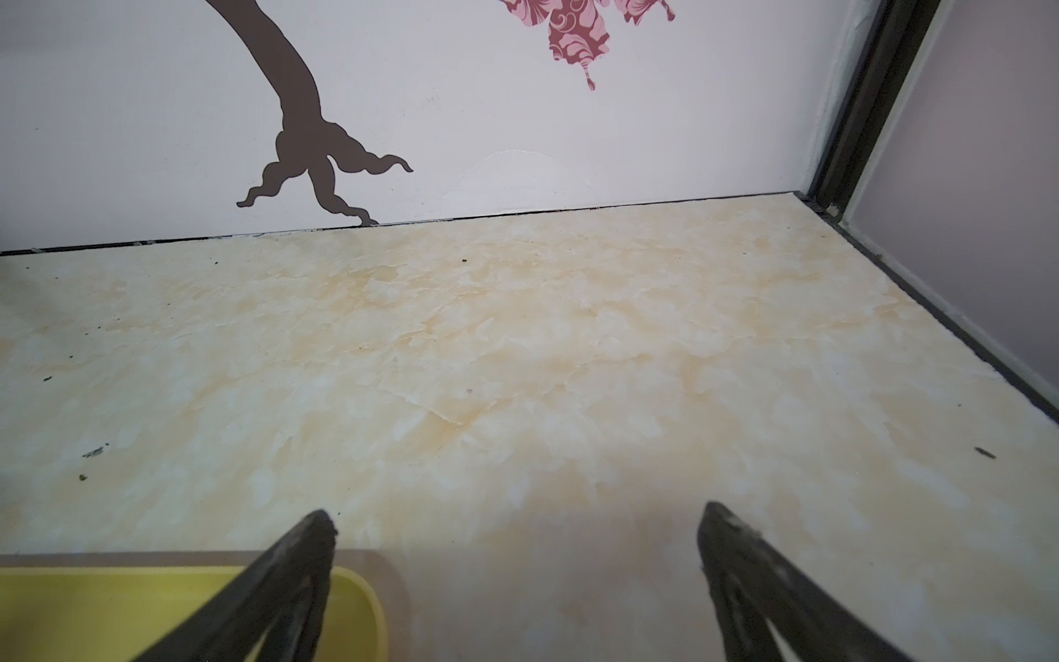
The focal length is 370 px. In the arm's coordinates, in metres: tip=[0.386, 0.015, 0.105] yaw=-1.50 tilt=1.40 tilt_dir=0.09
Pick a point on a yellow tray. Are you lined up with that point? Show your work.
Yellow tray: pixel (90, 614)
Spot straight below the gripper: (543, 648)
Gap right in the picture ≈ -0.214 m
Gap up in the picture ≈ 0.015 m
Picture right, in the arm's axes = (cos(yaw), sin(yaw)) = (cos(-1.50), sin(-1.50)) = (0.071, -0.997)
Picture up, in the arm's axes = (-sin(yaw), cos(yaw)) = (0.997, 0.071)
Move = gap right * picture right + gap up * picture up = -0.214 * (0.071, -0.997) + 0.015 * (0.997, 0.071) = (0.000, 0.214) m
New position = tip + move = (0.386, 0.015) + (0.000, 0.214) = (0.386, 0.229) m
Length of the move = sqrt(0.000^2 + 0.214^2) = 0.214 m
Lined up (within 0.02 m)? 0.214 >= 0.02, so no
